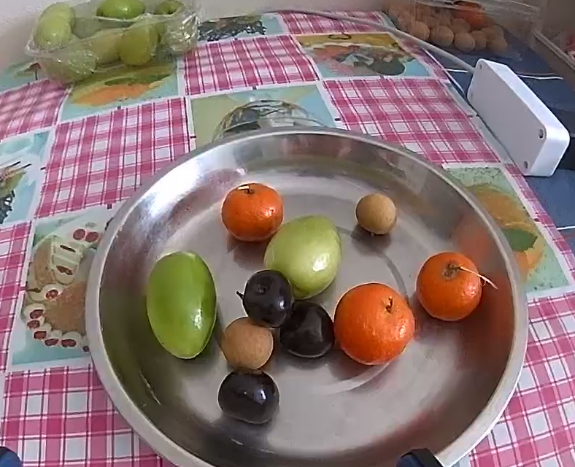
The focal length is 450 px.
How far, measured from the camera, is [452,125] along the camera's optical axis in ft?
1.220

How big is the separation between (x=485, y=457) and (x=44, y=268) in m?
0.290

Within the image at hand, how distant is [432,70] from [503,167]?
148 millimetres

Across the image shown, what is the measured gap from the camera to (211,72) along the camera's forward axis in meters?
0.417

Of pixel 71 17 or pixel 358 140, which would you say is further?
pixel 71 17

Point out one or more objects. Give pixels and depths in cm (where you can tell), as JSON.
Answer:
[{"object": "white box", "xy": [518, 118], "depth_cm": 33.3}, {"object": "round steel plate", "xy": [433, 441]}]

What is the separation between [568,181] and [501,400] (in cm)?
24.9

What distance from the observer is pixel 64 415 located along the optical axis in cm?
20.1

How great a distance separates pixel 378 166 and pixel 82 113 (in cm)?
27.3

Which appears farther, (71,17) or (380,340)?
(71,17)

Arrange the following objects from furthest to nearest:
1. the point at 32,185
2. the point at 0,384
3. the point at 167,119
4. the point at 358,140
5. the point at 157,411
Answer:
1. the point at 167,119
2. the point at 32,185
3. the point at 358,140
4. the point at 0,384
5. the point at 157,411

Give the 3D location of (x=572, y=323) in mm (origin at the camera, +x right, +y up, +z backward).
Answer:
(187, -46, -244)

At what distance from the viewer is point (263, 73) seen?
41.4 centimetres

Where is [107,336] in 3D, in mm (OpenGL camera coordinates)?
(-87, -49, -202)

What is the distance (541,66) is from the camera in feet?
1.603

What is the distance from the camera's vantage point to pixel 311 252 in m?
0.233

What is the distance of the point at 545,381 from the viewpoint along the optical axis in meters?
0.218

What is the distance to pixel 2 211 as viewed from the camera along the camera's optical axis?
305mm
